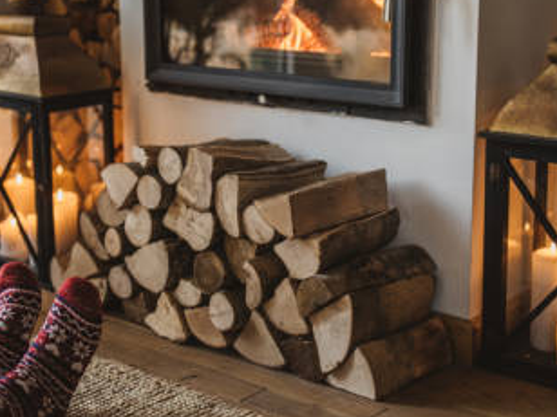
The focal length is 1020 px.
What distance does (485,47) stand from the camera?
2345 millimetres

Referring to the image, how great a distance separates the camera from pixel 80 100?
2.91m

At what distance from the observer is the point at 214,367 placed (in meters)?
2.46

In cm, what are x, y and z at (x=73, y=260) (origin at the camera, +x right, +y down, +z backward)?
(-57, 15, -282)

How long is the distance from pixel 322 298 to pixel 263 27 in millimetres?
811

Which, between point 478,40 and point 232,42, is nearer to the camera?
point 478,40

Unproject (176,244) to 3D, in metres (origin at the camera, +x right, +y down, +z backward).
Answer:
(-0.26, 0.09, -2.54)

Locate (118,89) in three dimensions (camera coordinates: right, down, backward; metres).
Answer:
(-0.50, -0.37, -3.13)

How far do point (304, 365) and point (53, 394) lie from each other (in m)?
0.62

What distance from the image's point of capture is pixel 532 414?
7.36 feet

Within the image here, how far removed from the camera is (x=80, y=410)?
218cm

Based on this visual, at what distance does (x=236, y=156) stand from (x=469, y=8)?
0.65 metres

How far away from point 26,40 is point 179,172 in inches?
30.3

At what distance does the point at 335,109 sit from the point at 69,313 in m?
0.88

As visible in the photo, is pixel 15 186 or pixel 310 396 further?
pixel 15 186

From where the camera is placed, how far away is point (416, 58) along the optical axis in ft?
7.83

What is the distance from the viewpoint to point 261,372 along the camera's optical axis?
2.44m

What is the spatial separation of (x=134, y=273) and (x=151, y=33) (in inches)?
29.0

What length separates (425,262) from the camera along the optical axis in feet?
8.06

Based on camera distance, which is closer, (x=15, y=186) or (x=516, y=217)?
(x=516, y=217)

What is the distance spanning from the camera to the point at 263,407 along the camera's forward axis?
2255mm
